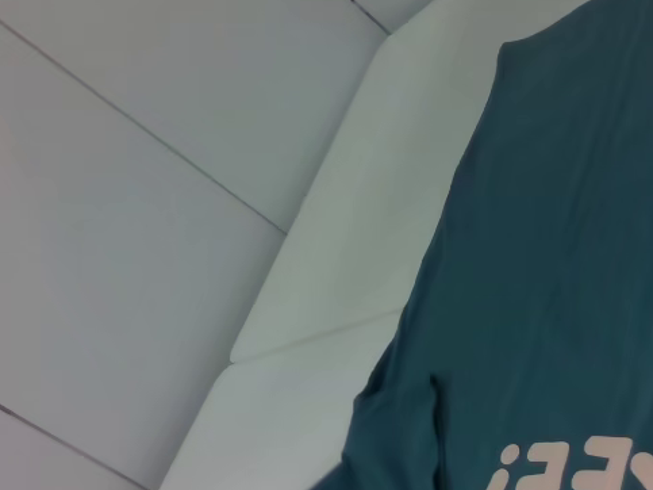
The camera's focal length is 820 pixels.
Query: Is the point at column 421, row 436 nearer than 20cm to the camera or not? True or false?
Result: false
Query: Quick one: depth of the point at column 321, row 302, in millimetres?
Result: It's 873mm away.
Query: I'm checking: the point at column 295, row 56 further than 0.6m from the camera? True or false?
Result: true
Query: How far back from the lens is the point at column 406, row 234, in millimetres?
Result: It's roughly 799mm from the lens.
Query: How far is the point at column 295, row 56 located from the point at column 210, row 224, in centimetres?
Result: Around 29.4cm.
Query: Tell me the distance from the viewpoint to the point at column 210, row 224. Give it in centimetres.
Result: Looks like 108.0cm.
